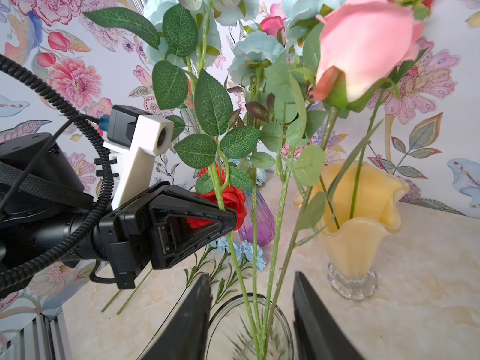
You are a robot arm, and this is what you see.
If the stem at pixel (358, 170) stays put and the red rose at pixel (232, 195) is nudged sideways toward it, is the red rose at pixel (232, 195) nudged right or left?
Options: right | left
right
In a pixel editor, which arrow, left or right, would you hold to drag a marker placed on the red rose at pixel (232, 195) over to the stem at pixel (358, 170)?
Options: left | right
right
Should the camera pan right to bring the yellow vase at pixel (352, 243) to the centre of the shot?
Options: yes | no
yes
